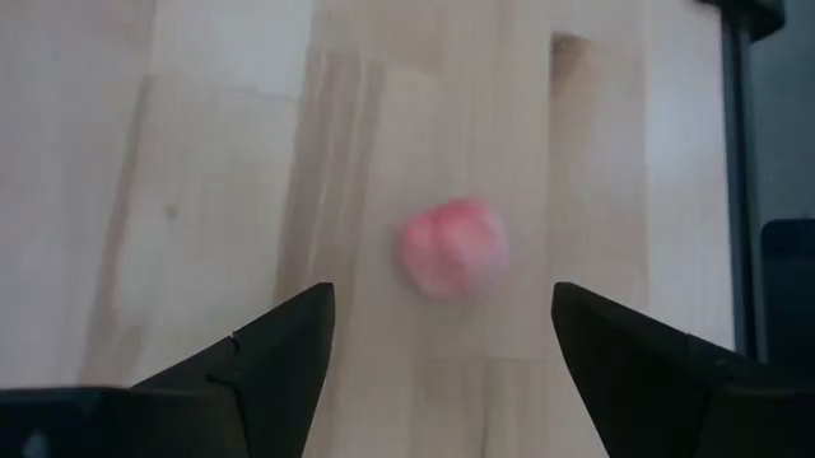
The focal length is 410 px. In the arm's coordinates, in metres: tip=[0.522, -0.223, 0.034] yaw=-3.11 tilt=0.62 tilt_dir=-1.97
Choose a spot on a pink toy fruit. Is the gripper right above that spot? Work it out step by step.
Pink toy fruit: pixel (452, 248)
Where the gripper would land: (414, 308)
Error right in the image ≈ 0.005 m
Error up in the image ≈ 0.017 m
Image right, in the arm's axes = (cos(yaw), sin(yaw)) = (cos(-3.11), sin(-3.11)) = (-1.000, -0.032)
Image up, in the arm's axes = (-sin(yaw), cos(yaw)) = (0.032, -1.000)
Move = error right × image right + error up × image up = 0.005 × (-1.000, -0.032) + 0.017 × (0.032, -1.000) = (-0.004, -0.017) m
Goal = tip + move = (0.522, -0.223) + (-0.004, -0.017) = (0.518, -0.240) m
Length of the move = √((-0.004)² + (-0.017)²) = 0.017 m
Lined up (within 0.02 m)? 0.017 < 0.02, so yes
